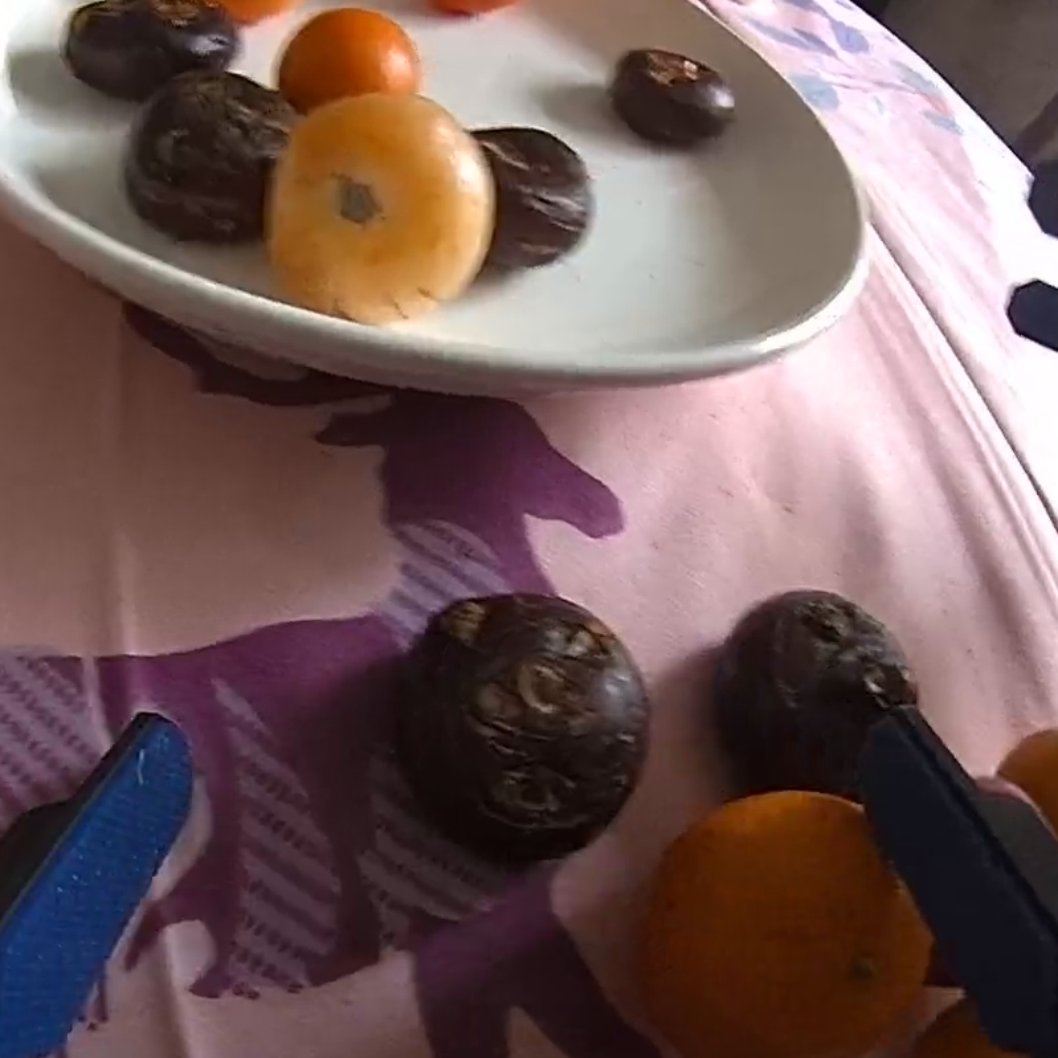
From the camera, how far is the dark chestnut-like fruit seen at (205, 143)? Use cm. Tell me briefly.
Roughly 13.8 cm from the viewpoint.
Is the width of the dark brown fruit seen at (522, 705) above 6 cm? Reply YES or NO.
NO
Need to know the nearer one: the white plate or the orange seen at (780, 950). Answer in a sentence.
The orange is nearer.
